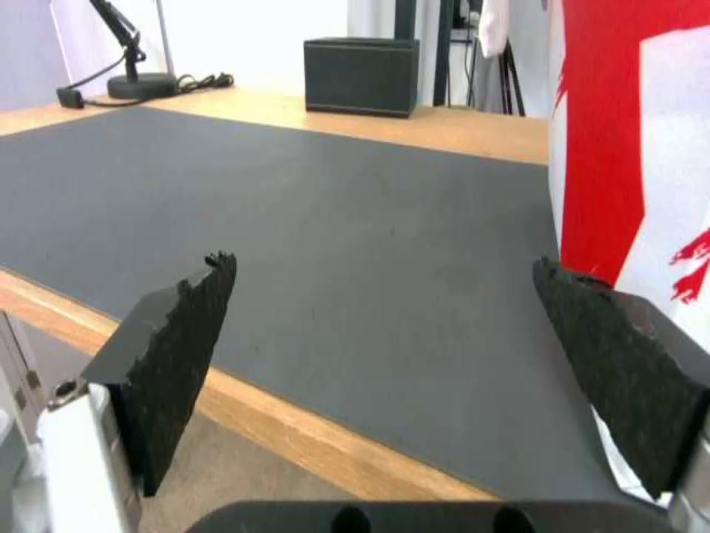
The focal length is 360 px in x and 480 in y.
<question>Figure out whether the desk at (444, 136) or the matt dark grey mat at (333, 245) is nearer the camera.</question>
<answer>The matt dark grey mat is closest.</answer>
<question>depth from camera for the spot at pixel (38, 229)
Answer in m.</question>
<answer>I'd say 0.343 meters.</answer>
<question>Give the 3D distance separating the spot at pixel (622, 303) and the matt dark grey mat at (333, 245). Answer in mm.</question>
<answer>Around 249 millimeters.</answer>
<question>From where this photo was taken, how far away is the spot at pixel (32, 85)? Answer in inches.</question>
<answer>39.5 inches from the camera.</answer>
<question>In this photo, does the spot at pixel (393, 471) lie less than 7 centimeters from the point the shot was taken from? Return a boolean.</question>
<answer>False</answer>
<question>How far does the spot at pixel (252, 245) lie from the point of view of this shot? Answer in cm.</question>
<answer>Roughly 32.3 centimeters from the viewpoint.</answer>
